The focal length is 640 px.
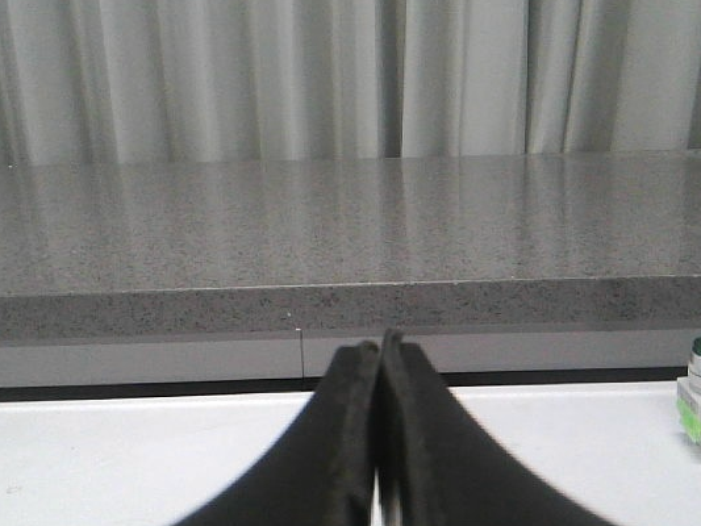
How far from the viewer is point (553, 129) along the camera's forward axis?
110.7 centimetres

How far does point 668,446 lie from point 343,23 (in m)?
0.860

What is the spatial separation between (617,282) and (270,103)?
776mm

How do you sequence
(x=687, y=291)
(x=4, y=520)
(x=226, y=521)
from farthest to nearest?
(x=687, y=291)
(x=4, y=520)
(x=226, y=521)

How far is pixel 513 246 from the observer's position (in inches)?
23.87

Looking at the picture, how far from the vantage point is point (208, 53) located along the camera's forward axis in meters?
1.094

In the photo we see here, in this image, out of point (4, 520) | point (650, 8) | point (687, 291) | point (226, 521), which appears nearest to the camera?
point (226, 521)

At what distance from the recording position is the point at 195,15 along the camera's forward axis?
1.069 meters

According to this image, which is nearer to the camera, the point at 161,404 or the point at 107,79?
the point at 161,404

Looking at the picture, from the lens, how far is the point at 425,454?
3.15 inches

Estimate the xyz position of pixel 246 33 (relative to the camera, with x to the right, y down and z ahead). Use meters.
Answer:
(-0.180, -0.399, 1.120)

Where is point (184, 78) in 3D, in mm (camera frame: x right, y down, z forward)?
(-288, -322, 1126)

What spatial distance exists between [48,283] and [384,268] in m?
0.284

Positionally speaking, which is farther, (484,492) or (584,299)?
(584,299)

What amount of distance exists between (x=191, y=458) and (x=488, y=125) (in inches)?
32.30

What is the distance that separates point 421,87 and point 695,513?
0.844 metres

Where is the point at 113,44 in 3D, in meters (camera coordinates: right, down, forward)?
(-0.399, -0.370, 1.099)

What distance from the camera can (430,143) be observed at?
1148 millimetres

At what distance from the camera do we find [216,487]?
0.446 m

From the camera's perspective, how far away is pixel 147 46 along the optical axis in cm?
112.8

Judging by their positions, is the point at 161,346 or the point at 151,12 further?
the point at 151,12

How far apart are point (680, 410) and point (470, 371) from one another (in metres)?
0.167

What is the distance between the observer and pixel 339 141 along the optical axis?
1.171m
